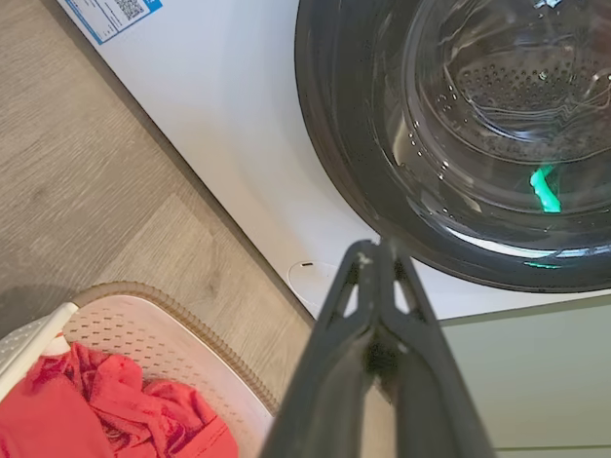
What's the camera depth reading for the point at (591,204)? (Unit: millimetres) Roughly is fine.
Answer:
475mm
In this photo, does the point at (424,32) lie less than 200mm from the point the shot was taken from?
Answer:
No
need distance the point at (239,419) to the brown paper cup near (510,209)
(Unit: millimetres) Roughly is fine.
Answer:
Brown paper cup not visible
Work out how far the basket near (157,328) is from the camera's viewpoint. (Unit: millimetres) Roughly is fine.
Answer:
462mm
